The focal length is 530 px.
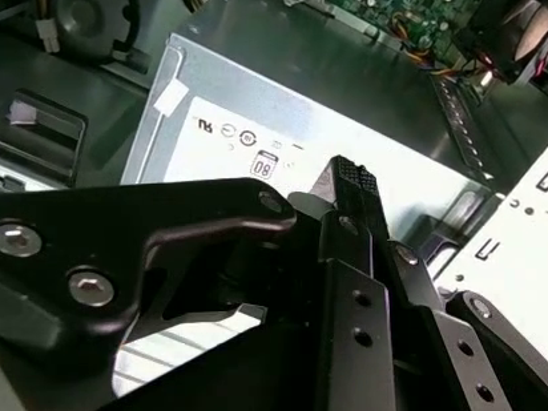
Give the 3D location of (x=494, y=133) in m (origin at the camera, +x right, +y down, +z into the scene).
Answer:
(0.110, -0.036, 0.257)

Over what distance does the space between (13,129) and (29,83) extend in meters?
0.099

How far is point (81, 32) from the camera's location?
348 millimetres

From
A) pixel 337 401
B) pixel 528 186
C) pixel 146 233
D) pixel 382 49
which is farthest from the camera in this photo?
pixel 382 49

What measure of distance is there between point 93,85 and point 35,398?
30.2 centimetres

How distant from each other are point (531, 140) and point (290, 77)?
10.8 centimetres

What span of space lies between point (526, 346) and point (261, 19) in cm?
19.8

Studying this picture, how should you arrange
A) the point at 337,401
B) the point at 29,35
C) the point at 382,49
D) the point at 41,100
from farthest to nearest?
the point at 29,35 > the point at 382,49 > the point at 41,100 > the point at 337,401

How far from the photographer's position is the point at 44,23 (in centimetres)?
33.6

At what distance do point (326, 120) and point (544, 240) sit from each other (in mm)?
284

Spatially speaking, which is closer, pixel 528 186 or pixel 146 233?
pixel 146 233

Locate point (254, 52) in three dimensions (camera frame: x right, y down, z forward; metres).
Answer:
(-0.007, -0.061, 0.213)

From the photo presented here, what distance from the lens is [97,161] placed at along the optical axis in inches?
10.81

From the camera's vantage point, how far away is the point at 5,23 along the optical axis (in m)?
0.336

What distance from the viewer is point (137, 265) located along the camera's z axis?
8.1 cm

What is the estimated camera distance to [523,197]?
0.193 meters

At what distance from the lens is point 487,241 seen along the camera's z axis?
205 millimetres

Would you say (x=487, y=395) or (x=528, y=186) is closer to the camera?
(x=487, y=395)

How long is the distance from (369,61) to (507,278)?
247 millimetres

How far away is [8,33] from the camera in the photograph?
33.9 centimetres

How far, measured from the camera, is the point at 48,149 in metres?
0.228

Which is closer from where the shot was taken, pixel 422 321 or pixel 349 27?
pixel 422 321

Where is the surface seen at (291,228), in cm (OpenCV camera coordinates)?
(0.4, 0.5, 11.3)
